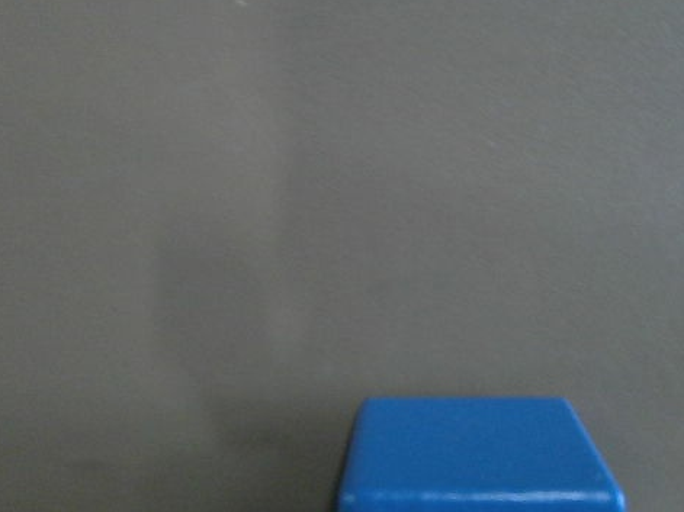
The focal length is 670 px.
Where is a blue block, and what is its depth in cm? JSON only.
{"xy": [453, 479], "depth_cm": 11.5}
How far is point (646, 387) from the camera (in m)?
0.171
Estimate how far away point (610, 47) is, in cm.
16.4
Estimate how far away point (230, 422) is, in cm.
17.5
